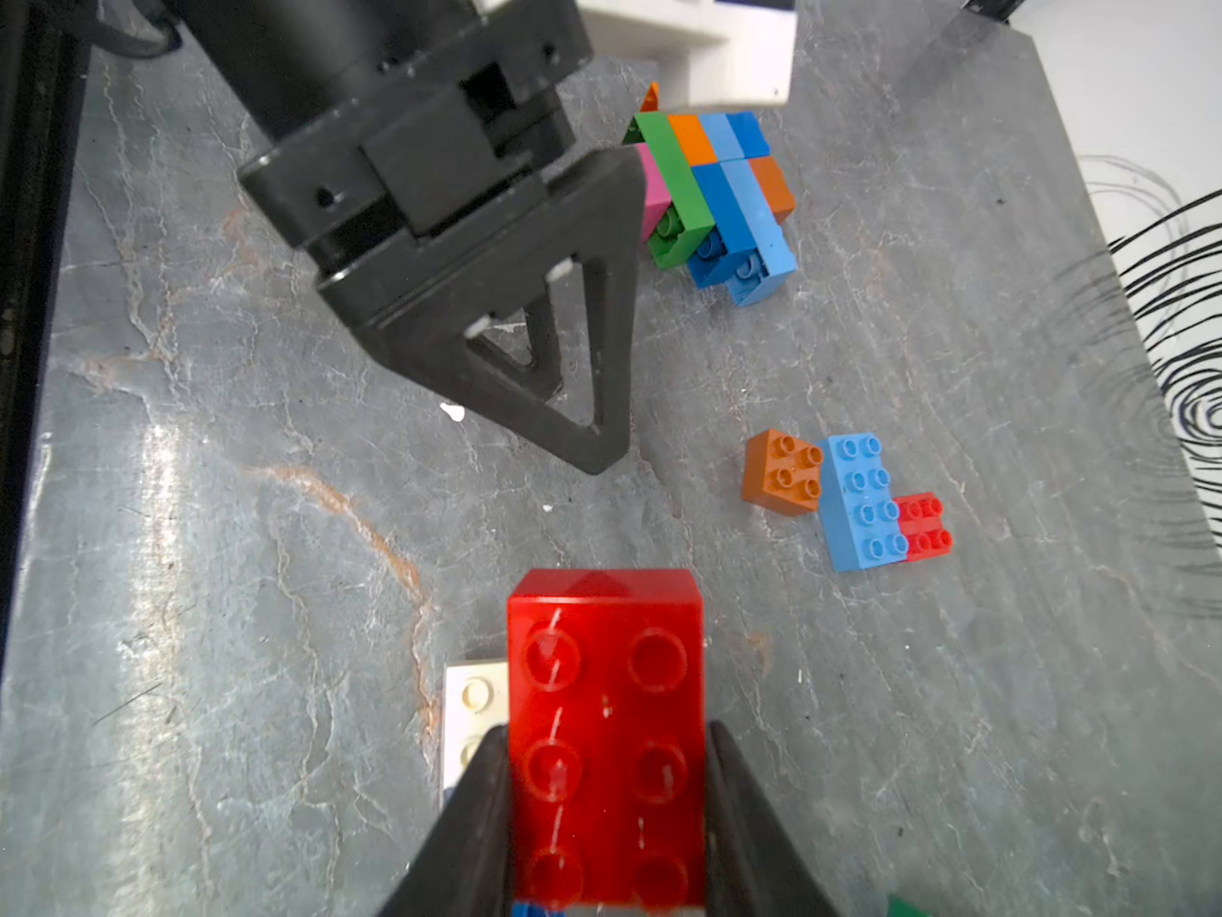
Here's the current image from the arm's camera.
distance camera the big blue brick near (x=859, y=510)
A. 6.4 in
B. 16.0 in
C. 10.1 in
C
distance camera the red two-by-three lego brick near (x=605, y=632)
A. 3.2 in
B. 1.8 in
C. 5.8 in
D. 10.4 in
A
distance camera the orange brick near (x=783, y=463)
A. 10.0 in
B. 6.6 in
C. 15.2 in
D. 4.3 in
A
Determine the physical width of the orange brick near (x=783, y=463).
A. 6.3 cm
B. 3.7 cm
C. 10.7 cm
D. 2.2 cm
B
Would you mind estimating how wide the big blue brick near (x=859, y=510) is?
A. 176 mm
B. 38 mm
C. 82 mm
B
